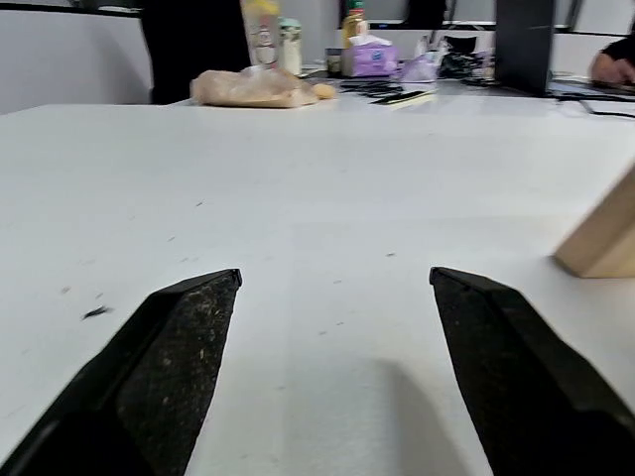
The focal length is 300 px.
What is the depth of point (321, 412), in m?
0.090
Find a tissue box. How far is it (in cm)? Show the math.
Location: (364, 59)
Endpoints: (341, 61), (397, 59)
Size in pixels = √((397 - 341)² + (61 - 59)²) = 56 px
True size ≈ 15.0 cm
Distance from the camera = focal length × true size / size in pixels = 300 × 15.0 / 56 = 80.4 cm
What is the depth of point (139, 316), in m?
0.063
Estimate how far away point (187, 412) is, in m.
0.068
